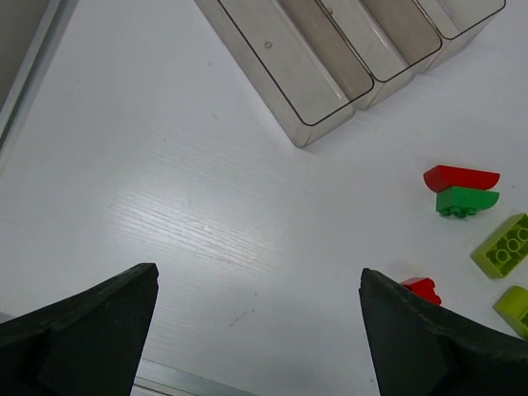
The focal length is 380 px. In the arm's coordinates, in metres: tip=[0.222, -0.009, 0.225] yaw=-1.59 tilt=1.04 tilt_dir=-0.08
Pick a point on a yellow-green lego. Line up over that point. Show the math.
Yellow-green lego: pixel (517, 238)
Going straight down, the gripper lands at: (243, 284)
Gap right in the image ~ 0.268 m
Gap up in the image ~ 0.048 m
Image right, in the arm's axes = (cos(yaw), sin(yaw)) = (cos(-1.59), sin(-1.59)) = (-0.019, -1.000)
Image up, in the arm's axes = (-sin(yaw), cos(yaw)) = (1.000, -0.019)
Move = gap right * image right + gap up * image up = 0.268 * (-0.019, -1.000) + 0.048 * (1.000, -0.019) = (0.043, -0.269) m
Goal = tip + move = (0.222, -0.009) + (0.043, -0.269) = (0.265, -0.278) m
Length of the move = sqrt(0.043**2 + (-0.269)**2) = 0.272 m
Lined up already (within 0.02 m)? 0.272 >= 0.02, so no
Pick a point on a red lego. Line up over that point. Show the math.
Red lego: pixel (442, 177)
Going straight down, the gripper lands at: (243, 284)
Gap right in the image ~ 0.187 m
Gap up in the image ~ 0.104 m
Image right, in the arm's axes = (cos(yaw), sin(yaw)) = (cos(-1.59), sin(-1.59)) = (-0.019, -1.000)
Image up, in the arm's axes = (-sin(yaw), cos(yaw)) = (1.000, -0.019)
Move = gap right * image right + gap up * image up = 0.187 * (-0.019, -1.000) + 0.104 * (1.000, -0.019) = (0.100, -0.189) m
Goal = tip + move = (0.222, -0.009) + (0.100, -0.189) = (0.322, -0.198) m
Length of the move = sqrt(0.100**2 + (-0.189)**2) = 0.214 m
Lined up already (within 0.02 m)? 0.214 >= 0.02, so no
